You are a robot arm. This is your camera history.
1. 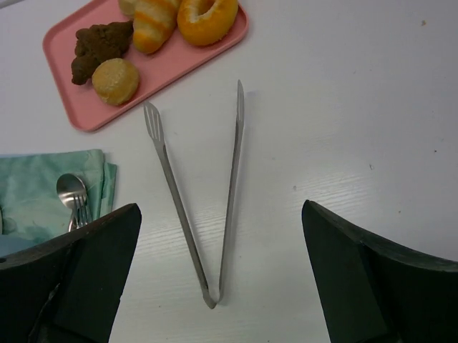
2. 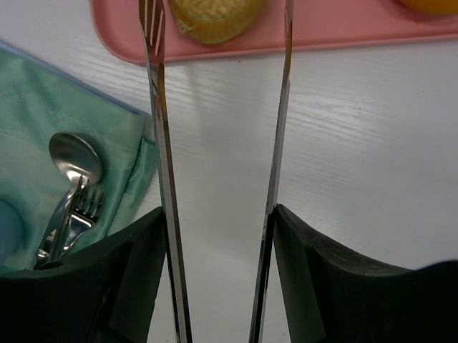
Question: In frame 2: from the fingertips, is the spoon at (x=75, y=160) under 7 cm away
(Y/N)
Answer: N

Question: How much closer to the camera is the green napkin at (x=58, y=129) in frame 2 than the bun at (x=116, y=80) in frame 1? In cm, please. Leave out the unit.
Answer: 15.3

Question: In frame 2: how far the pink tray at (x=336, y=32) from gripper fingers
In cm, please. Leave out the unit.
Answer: 16.6

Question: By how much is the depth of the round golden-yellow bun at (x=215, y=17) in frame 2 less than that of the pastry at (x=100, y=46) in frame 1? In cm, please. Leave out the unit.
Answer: 21.4

